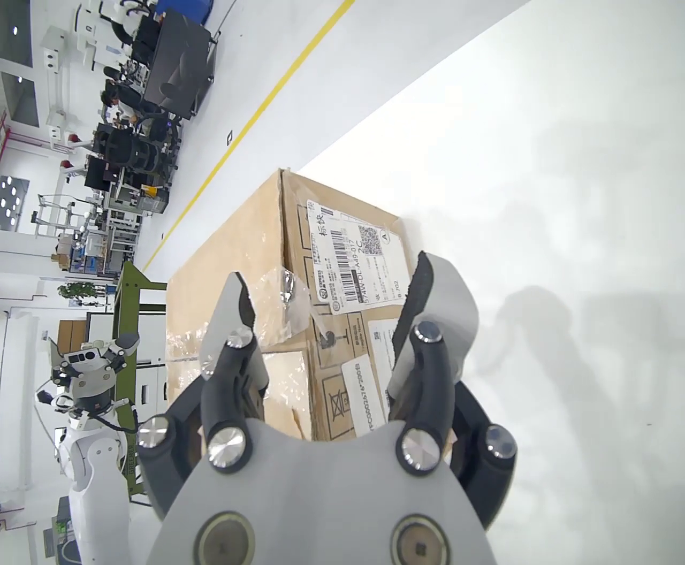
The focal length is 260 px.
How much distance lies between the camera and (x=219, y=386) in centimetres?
7.0

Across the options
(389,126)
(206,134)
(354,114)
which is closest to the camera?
(389,126)

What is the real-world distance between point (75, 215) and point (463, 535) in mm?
5860

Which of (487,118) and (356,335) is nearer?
(356,335)

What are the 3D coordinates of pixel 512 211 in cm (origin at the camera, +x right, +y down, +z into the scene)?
(15.1, -5.0, 20.9)

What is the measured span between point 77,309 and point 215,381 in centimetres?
610.9

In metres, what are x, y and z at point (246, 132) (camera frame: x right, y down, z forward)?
(-0.746, -1.164, 2.111)

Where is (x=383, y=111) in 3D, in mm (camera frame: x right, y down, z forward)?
(63, -206, 323)

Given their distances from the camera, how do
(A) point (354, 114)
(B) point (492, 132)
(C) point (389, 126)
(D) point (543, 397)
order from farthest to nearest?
(A) point (354, 114) > (C) point (389, 126) > (B) point (492, 132) > (D) point (543, 397)

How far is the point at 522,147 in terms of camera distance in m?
0.206

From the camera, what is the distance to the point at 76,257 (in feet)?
12.633

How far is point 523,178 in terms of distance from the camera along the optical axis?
20.4 centimetres

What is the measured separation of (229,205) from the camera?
6.888 feet

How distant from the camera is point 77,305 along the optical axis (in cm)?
414.7

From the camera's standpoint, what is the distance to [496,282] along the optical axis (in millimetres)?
214

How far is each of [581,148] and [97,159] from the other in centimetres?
426.4

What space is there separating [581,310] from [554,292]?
0.070 feet

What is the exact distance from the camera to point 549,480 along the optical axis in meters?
0.171

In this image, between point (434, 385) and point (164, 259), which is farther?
point (164, 259)

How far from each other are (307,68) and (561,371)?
205.1 cm

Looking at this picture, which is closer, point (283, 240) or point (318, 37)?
point (283, 240)

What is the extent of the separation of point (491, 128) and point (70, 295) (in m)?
5.964

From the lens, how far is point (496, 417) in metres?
0.203
